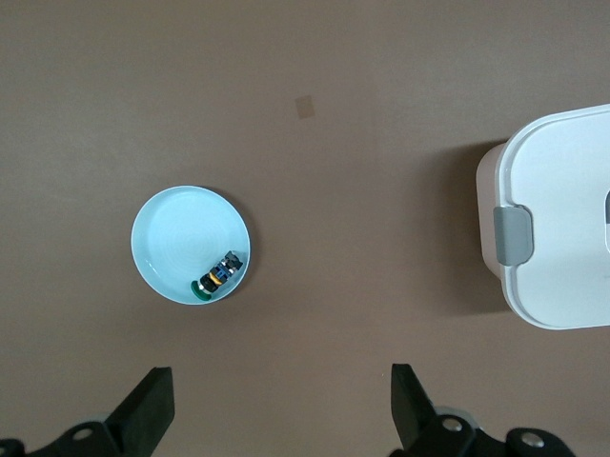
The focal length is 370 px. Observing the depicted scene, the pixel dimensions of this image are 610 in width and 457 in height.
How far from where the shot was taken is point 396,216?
54.8cm

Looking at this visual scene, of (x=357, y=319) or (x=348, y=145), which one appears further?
(x=357, y=319)

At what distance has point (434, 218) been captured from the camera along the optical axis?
54.5 cm

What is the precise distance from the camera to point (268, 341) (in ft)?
1.956

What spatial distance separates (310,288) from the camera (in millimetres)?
576

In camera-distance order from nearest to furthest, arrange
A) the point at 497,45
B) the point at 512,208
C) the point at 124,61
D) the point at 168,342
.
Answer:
the point at 512,208 → the point at 497,45 → the point at 124,61 → the point at 168,342

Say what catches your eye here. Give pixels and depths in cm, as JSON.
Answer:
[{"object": "light blue plate", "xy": [182, 228], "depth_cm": 57.2}, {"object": "white box", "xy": [558, 228], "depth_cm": 38.9}]

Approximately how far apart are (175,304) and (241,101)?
0.334 metres

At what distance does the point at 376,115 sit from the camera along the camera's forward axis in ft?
1.724

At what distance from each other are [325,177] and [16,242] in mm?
513

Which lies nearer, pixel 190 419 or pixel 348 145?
pixel 348 145

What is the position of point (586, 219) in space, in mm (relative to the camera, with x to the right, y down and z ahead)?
(294, -14, 386)

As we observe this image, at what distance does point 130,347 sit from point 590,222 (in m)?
0.671

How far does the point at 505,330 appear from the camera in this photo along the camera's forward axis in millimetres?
568

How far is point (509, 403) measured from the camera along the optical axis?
23.13 inches

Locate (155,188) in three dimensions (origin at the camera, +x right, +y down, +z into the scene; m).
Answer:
(-0.234, -0.067, 0.566)

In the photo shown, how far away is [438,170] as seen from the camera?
0.533 meters

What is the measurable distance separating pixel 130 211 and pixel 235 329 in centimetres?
25.1
